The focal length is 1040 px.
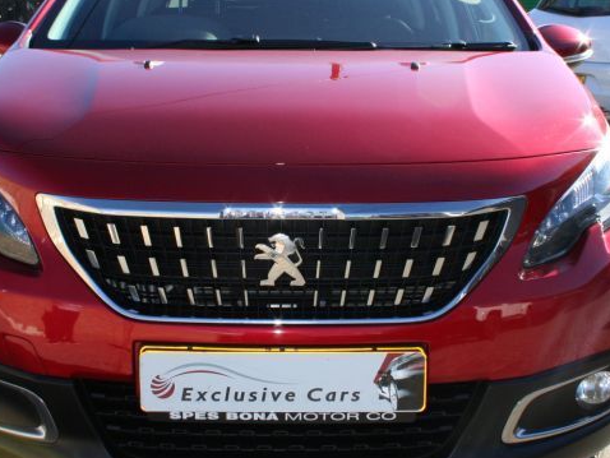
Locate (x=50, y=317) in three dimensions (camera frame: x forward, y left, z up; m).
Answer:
(2.31, 0.56, -0.20)

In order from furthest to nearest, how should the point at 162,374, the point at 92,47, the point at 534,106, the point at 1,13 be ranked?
1. the point at 1,13
2. the point at 92,47
3. the point at 534,106
4. the point at 162,374

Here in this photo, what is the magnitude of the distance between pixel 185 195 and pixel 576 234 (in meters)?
0.91

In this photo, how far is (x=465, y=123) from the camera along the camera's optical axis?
255cm

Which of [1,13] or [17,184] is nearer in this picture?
[17,184]

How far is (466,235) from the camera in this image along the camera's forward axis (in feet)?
7.63

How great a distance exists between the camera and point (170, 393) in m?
2.29

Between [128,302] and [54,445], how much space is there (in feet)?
1.23

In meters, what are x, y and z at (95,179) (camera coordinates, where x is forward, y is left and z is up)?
(2.32, 0.47, 0.11)

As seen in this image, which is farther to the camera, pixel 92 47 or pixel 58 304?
pixel 92 47

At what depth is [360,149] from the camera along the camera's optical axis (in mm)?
2401

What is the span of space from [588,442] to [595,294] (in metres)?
0.37

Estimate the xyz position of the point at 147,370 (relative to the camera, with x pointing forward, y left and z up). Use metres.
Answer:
(2.29, 0.35, -0.31)

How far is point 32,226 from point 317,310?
2.20ft

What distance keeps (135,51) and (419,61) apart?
0.87 m

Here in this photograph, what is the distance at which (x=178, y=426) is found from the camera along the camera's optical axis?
2345mm

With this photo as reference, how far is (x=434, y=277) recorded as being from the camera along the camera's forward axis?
7.60ft

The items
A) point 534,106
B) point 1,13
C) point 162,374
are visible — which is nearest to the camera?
point 162,374

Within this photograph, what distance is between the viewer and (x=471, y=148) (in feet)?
7.97

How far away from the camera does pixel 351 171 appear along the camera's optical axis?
233 centimetres

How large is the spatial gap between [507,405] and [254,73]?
117 cm

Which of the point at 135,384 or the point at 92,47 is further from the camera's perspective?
the point at 92,47

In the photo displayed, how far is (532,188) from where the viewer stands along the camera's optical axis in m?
2.38
